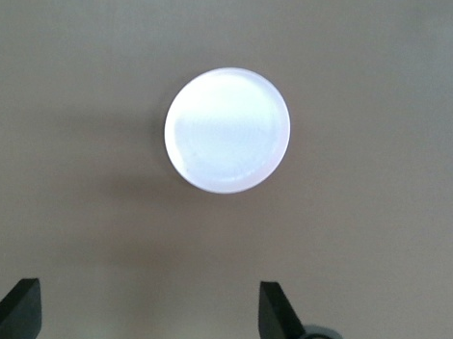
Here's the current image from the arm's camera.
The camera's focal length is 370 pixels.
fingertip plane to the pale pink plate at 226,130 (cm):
40.6
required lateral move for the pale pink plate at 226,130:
right
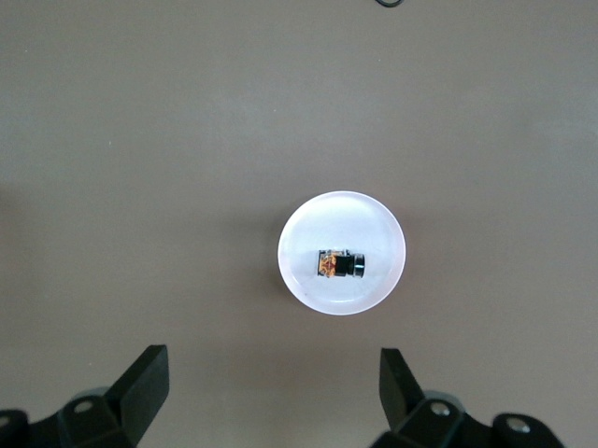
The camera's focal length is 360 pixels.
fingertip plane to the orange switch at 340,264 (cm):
34.8
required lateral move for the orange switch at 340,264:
right
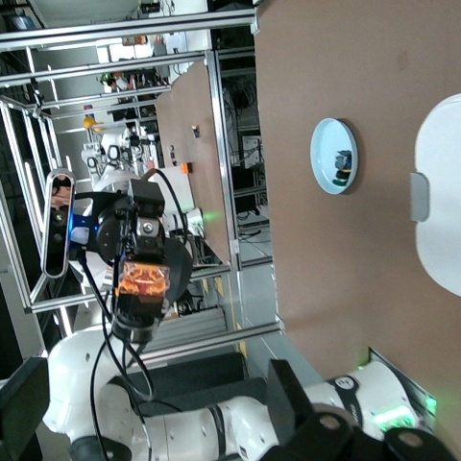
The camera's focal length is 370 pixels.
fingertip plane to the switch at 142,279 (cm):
11.8
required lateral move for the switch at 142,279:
left
